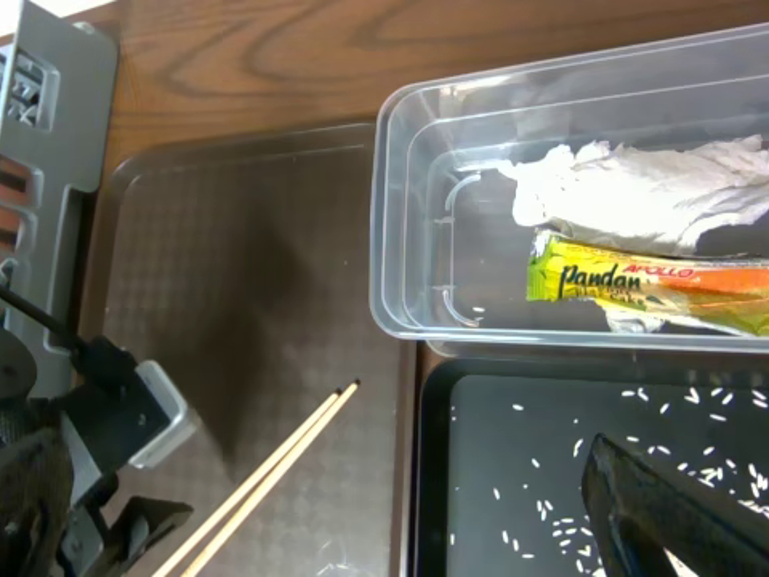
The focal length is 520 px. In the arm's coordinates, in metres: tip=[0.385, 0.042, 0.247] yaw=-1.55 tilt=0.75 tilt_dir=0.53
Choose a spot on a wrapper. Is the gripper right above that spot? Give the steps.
Wrapper: at (680, 284)
Going straight down, the gripper lands at: (489, 421)
Error right in the image ≈ 0.105 m
Error up in the image ≈ 0.073 m
Image right, in the arm's axes = (cos(yaw), sin(yaw)) = (cos(-1.55), sin(-1.55)) = (0.021, -1.000)
Image up, in the arm's axes = (-sin(yaw), cos(yaw)) = (1.000, 0.021)
Move = error right * image right + error up * image up = 0.105 * (0.021, -1.000) + 0.073 * (1.000, 0.021) = (0.075, -0.103) m
Goal = tip + move = (0.385, 0.042) + (0.075, -0.103) = (0.460, -0.061) m
Length of the move = sqrt(0.075^2 + (-0.103)^2) = 0.127 m
Lined up (within 0.02 m)? 0.127 >= 0.02, so no
